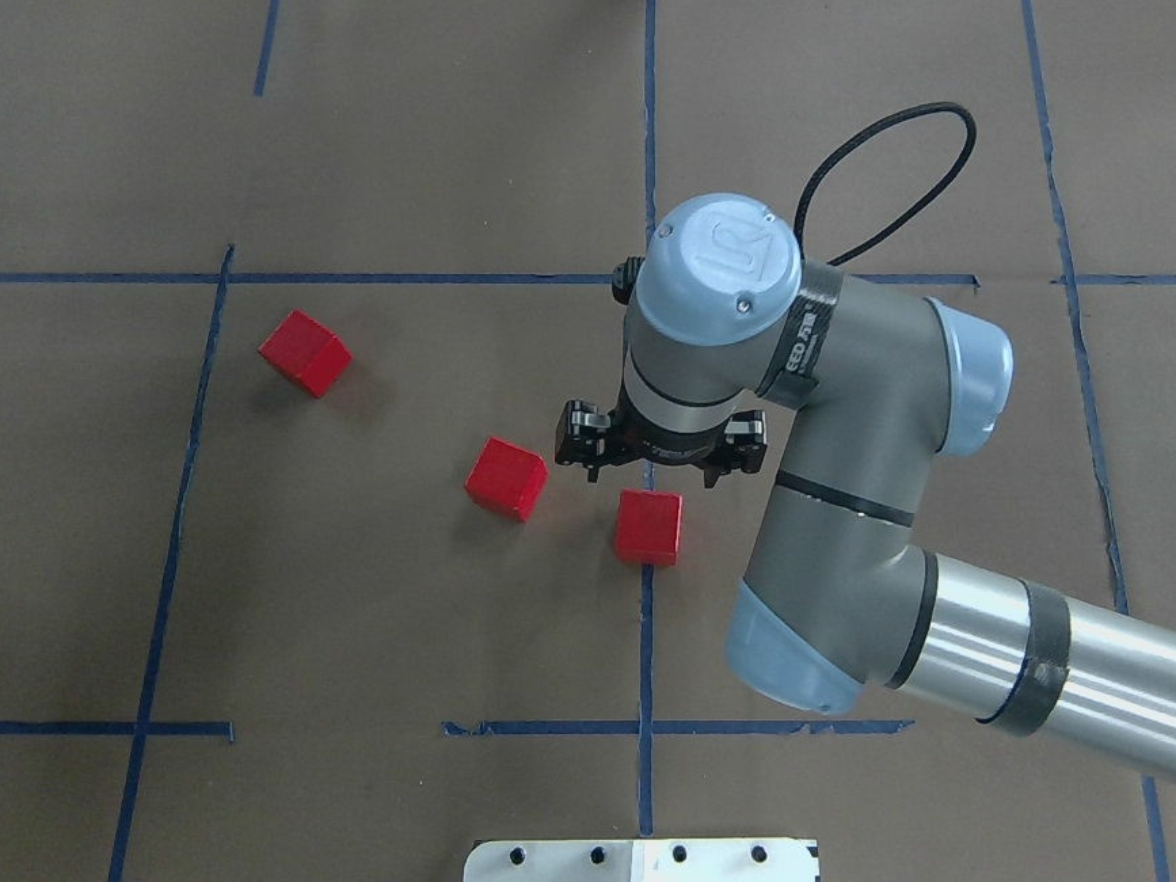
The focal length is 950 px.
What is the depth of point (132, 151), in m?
0.942
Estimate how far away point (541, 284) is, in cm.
89.5
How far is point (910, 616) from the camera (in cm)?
46.7
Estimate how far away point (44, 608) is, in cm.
78.6
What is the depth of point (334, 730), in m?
0.754
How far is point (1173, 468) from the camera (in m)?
0.832
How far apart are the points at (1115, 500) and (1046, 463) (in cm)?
6.4
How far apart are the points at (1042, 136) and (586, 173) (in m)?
0.461
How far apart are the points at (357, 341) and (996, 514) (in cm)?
59.2
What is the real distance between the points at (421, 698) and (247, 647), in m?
0.150
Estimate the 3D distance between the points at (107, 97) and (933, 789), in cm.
101.7
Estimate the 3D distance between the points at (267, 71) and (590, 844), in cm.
80.1
